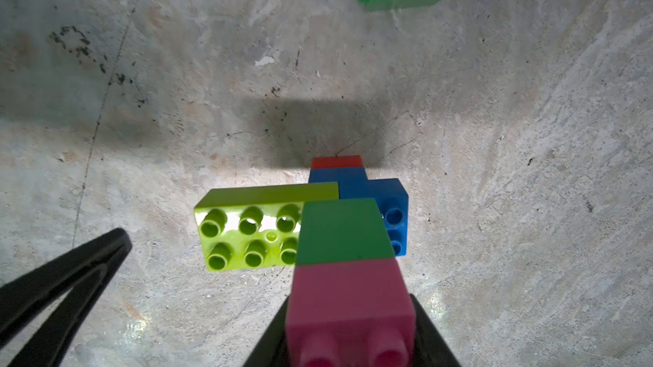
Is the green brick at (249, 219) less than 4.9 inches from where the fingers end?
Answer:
Yes
